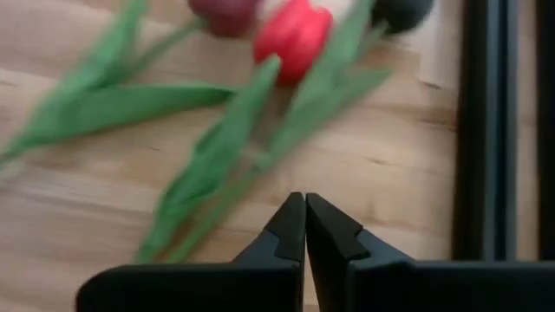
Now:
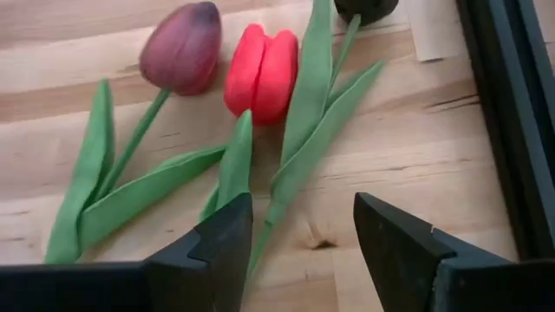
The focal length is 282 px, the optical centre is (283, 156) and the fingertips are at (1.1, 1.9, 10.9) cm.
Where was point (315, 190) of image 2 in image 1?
[302, 157]
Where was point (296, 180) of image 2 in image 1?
[291, 139]
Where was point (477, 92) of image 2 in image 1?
[456, 122]
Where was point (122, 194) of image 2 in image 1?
[130, 93]
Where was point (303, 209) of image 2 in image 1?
[288, 168]
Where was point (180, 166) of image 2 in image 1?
[193, 89]
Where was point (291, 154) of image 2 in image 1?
[298, 112]
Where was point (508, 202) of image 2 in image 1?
[455, 215]
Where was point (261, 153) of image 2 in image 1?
[266, 111]
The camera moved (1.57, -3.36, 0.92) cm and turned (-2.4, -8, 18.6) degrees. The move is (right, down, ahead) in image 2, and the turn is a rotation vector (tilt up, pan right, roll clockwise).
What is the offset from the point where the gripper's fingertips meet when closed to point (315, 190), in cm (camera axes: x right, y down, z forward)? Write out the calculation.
Same point in image 1: (302, 157)
Lens distortion: small
With the camera's turn undone = (302, 157) rotated by (2.4, 8, -18.6) degrees = (339, 133)
Shift in y = 133 - 190 = -57 px
Pixels from centre = 133 - 156 = -23 px
Depth = (focal length × move down - pixels from centre × move ahead) / shift = (282 × (-3.36) - (-23) × 0.92) / (-57) = (-947.52 - (-21.16)) / (-57) = -926.36 / (-57) = 16.3 cm
Right of the camera = (x - centre x) × depth / focal length = (315 - 283) × 16.3 / 282 = 1.8 cm
Down from the camera = (y - centre y) × depth / focal length = (190 - 156) × 16.3 / 282 = 2.0 cm
From the fingertips = (right, down, depth) - fingertips = (1.8, 2.0, 16.3) - (1.1, 1.9, 10.9) = (0.7, 0.1, 5.4) cm
Between the fingers? no
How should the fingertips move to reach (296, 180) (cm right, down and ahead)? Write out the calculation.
Same point in image 1: (291, 139)
Lens distortion: small
With the camera's turn undone = (291, 139) rotated by (2.4, 8, -18.6) degrees = (322, 119)
Shift in y = 119 - 180 = -61 px
Pixels from centre = 119 - 156 = -37 px
Depth = (focal length × move down - pixels from centre × move ahead) / shift = (282 × (-3.36) - (-37) × 0.92) / (-61) = (-947.52 - (-34.04)) / (-61) = -913.48 / (-61) = 15.0 cm
Right of the camera = (x - centre x) × depth / focal length = (296 - 283) × 15.0 / 282 = 0.7 cm
Down from the camera = (y - centre y) × depth / focal length = (180 - 156) × 15.0 / 282 = 1.3 cm
From the fingertips = (right, down, depth) - fingertips = (0.7, 1.3, 15.0) - (1.1, 1.9, 10.9) = (-0.4, -0.6, 4.1) cm
Between the fingers? no
